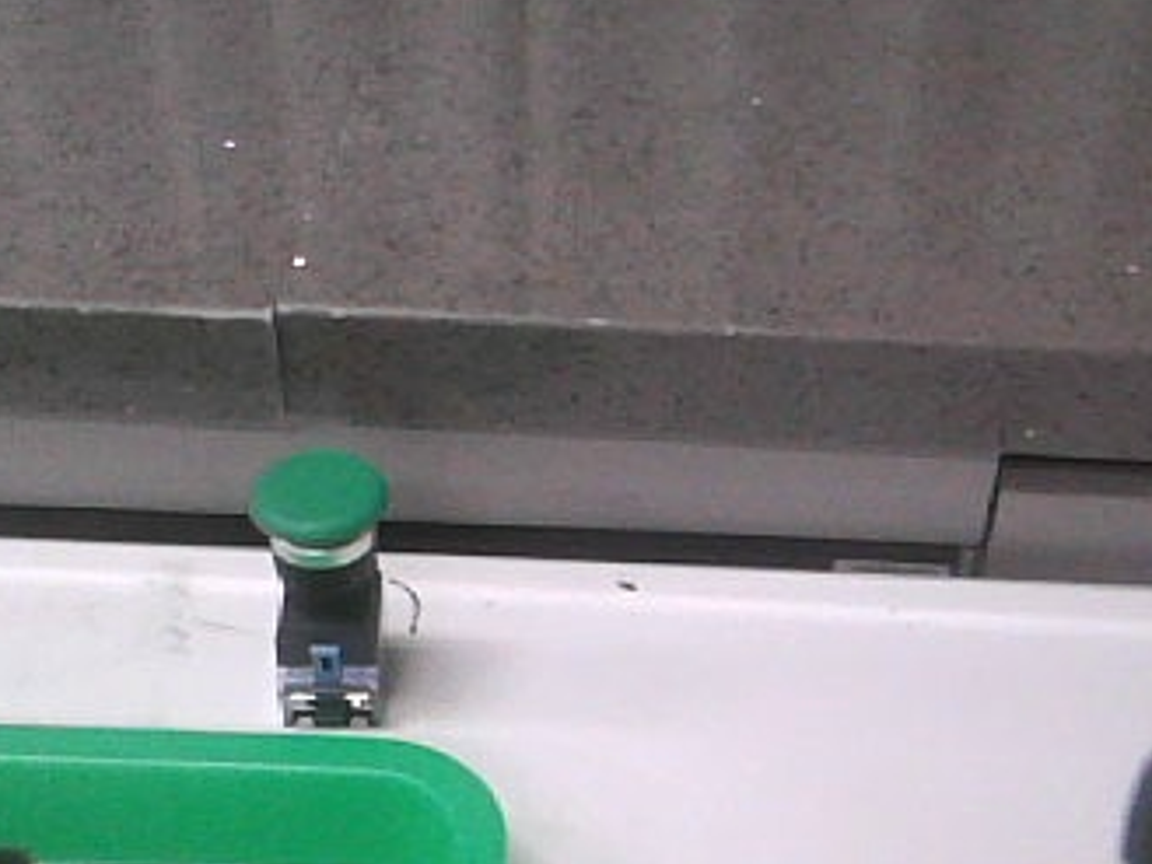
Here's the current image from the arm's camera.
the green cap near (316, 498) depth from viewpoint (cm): 47.9
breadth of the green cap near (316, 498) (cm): 3.7
